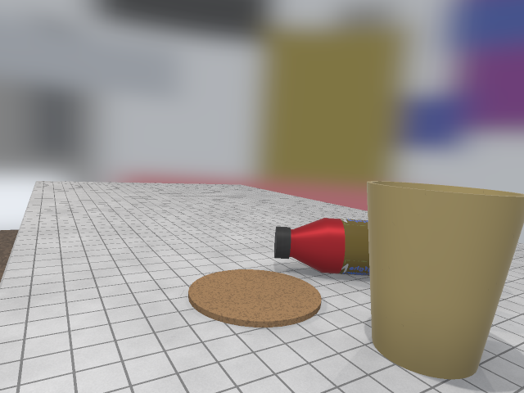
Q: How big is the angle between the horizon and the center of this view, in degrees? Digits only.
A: 6
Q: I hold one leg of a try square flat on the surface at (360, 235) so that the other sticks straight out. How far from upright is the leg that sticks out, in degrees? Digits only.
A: 52
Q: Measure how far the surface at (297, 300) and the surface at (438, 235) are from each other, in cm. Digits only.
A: 11.9
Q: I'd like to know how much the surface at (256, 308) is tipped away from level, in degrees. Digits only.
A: 0
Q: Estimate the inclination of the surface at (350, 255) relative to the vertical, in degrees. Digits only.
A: 3
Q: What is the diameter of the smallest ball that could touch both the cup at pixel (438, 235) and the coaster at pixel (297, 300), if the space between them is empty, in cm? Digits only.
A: 3.9
